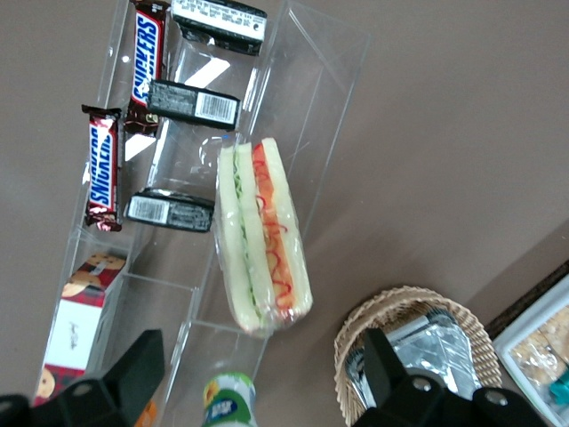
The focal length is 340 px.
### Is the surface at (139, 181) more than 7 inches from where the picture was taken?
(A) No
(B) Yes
B

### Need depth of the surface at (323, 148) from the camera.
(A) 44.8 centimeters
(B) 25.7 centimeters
A

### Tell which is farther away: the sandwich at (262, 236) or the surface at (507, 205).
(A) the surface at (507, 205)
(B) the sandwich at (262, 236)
A

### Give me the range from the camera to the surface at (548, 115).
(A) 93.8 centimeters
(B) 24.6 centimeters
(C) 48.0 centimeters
C

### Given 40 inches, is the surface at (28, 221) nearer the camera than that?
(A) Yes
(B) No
A

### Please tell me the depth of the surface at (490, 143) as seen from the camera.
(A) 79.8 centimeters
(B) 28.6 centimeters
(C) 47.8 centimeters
C

